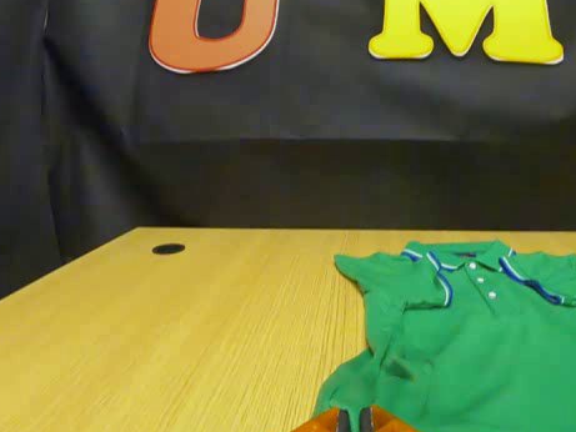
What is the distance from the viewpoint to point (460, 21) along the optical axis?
57.3cm

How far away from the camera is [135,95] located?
70.5cm

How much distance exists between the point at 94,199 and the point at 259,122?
38.5cm

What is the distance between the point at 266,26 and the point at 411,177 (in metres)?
0.403

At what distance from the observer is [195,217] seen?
71.2cm

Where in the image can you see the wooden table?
[123, 355]

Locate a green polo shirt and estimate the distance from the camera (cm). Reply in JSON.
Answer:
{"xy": [560, 380], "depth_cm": 17.3}

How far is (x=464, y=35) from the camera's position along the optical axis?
1.888 feet

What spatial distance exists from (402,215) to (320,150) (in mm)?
181

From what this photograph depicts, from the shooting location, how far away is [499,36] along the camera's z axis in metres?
0.561

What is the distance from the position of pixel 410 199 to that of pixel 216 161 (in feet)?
1.103

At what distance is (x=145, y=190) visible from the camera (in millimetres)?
739

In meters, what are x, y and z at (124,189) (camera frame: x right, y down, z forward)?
(-0.329, -0.067, 0.758)

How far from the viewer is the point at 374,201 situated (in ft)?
2.106

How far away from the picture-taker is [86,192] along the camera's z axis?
76.2 centimetres

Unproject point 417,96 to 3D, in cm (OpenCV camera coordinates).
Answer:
(20.3, -22.6, 60.4)
